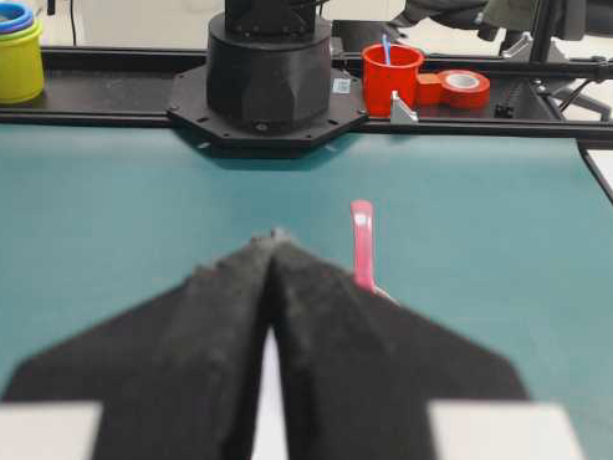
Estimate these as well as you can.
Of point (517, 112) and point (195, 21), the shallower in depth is point (517, 112).
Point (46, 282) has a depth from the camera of 57 centimetres.
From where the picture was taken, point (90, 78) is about 88 centimetres away.
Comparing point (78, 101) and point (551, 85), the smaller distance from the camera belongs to point (78, 101).
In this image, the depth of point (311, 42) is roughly 74 centimetres.
